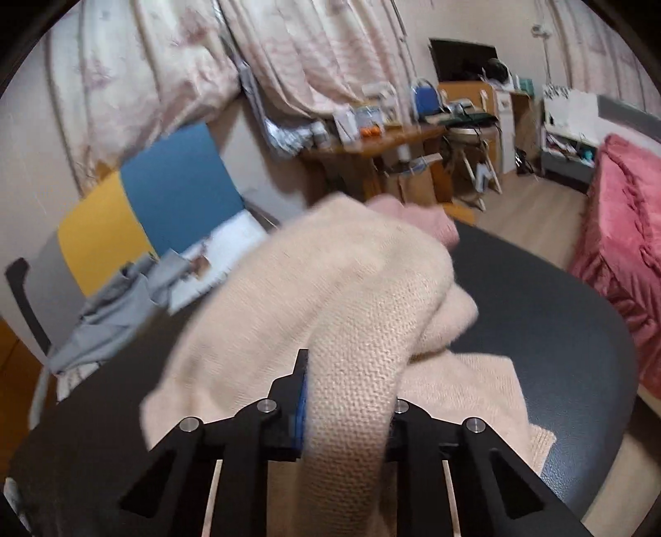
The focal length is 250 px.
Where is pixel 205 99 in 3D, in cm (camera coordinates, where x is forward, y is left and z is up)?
(69.8, 48.7, 75.3)

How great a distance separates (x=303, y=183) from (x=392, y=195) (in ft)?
1.636

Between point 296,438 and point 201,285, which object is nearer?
point 296,438

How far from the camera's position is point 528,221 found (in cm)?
103.5

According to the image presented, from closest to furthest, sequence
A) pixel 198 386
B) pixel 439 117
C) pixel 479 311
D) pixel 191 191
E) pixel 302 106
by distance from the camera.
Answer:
pixel 198 386, pixel 479 311, pixel 191 191, pixel 302 106, pixel 439 117

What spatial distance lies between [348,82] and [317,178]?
1.817ft

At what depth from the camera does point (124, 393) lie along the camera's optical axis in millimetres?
287

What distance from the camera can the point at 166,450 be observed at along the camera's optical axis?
0.165ft

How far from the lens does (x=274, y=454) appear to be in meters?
0.063

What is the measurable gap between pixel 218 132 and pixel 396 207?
3.415ft

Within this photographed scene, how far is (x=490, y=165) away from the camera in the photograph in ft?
3.905

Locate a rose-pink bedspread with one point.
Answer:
[620, 231]

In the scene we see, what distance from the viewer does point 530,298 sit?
0.709 feet

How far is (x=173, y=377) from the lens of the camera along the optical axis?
205 millimetres

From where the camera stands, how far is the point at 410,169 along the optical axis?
35.88 inches

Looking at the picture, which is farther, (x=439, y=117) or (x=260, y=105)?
(x=439, y=117)

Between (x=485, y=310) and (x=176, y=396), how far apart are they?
320 mm

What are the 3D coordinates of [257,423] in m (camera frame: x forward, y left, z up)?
(0.067, 0.022, -0.040)
